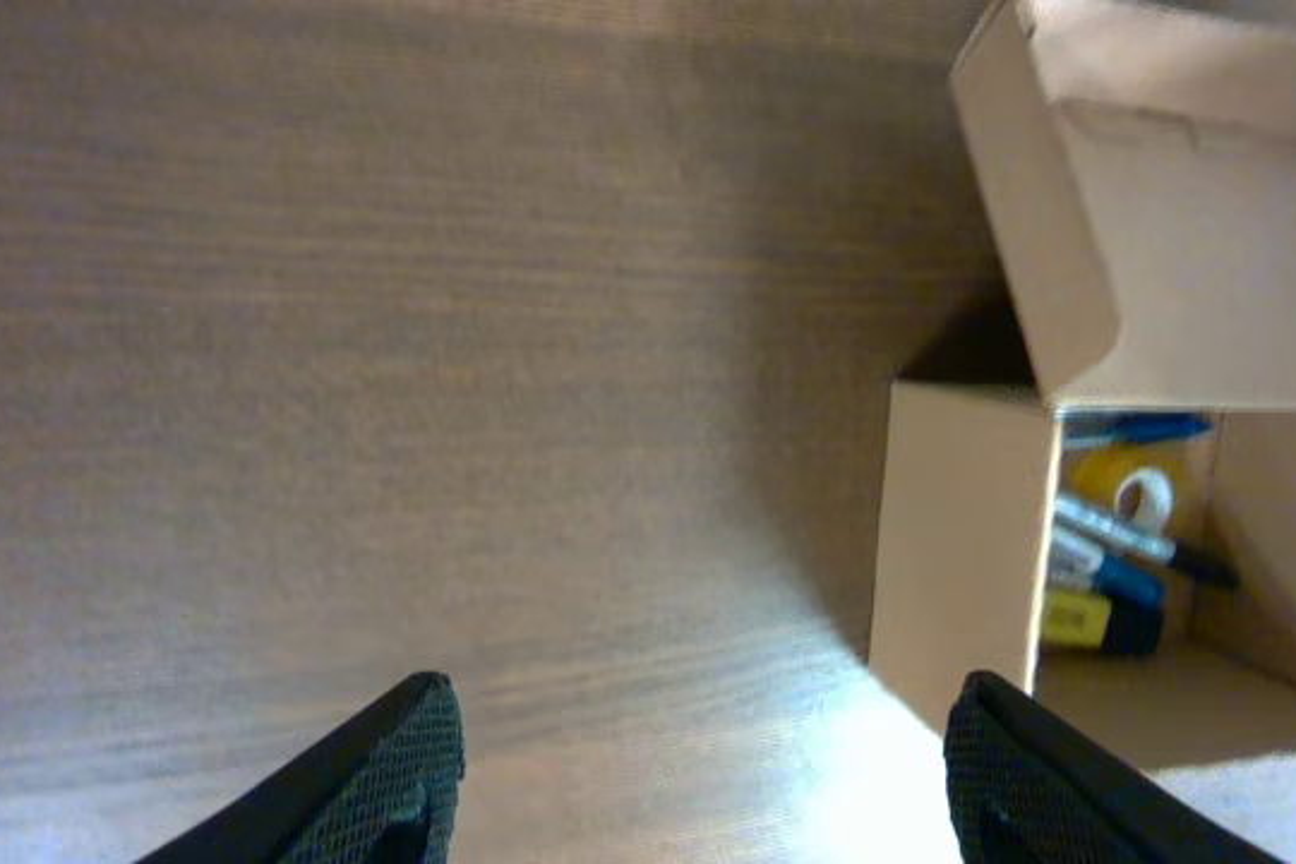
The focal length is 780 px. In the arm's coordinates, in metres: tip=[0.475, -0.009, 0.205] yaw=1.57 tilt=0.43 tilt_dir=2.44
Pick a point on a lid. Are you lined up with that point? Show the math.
Lid: pixel (1246, 260)
Where the gripper would land: (557, 447)
Gap right in the picture ≈ 0.256 m
Gap up in the picture ≈ 0.076 m
Picture right, in the arm's axes = (cos(yaw), sin(yaw)) = (cos(1.57), sin(1.57)) = (0.001, 1.000)
Picture up, in the arm's axes = (-sin(yaw), cos(yaw)) = (-1.000, 0.001)
Move = gap right · picture right + gap up · picture up = 0.256 · (0.001, 1.000) + 0.076 · (-1.000, 0.001) = (-0.076, 0.256) m
Target = tip + move = (0.475, -0.009) + (-0.076, 0.256) = (0.399, 0.247) m
Distance to move = √((-0.076)² + 0.256²) = 0.267 m
Lined up (within 0.02 m)? 0.267 ≥ 0.02, so no
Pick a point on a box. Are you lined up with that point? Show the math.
Box: pixel (1230, 178)
Where the gripper would land: (557, 447)
Gap right in the picture ≈ 0.265 m
Gap up in the picture ≈ 0.110 m
Picture right, in the arm's axes = (cos(yaw), sin(yaw)) = (cos(1.57), sin(1.57)) = (0.001, 1.000)
Picture up, in the arm's axes = (-sin(yaw), cos(yaw)) = (-1.000, 0.001)
Move = gap right · picture right + gap up · picture up = 0.265 · (0.001, 1.000) + 0.110 · (-1.000, 0.001) = (-0.110, 0.265) m
Target = tip + move = (0.475, -0.009) + (-0.110, 0.265) = (0.365, 0.256) m
Distance to move = √((-0.110)² + 0.265²) = 0.287 m
Lined up (within 0.02 m)? 0.287 ≥ 0.02, so no
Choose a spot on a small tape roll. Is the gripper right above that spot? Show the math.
Small tape roll: pixel (1124, 478)
Where the gripper would land: (557, 447)
Gap right in the picture ≈ 0.268 m
Gap up in the picture ≈ -0.022 m
Picture right, in the arm's axes = (cos(yaw), sin(yaw)) = (cos(1.57), sin(1.57)) = (0.001, 1.000)
Picture up, in the arm's axes = (-sin(yaw), cos(yaw)) = (-1.000, 0.001)
Move = gap right · picture right + gap up · picture up = 0.268 · (0.001, 1.000) + (-0.022) · (-1.000, 0.001) = (0.022, 0.268) m
Target = tip + move = (0.475, -0.009) + (0.022, 0.268) = (0.497, 0.259) m
Distance to move = √(0.022² + 0.268²) = 0.269 m
Lined up (within 0.02 m)? 0.269 ≥ 0.02, so no
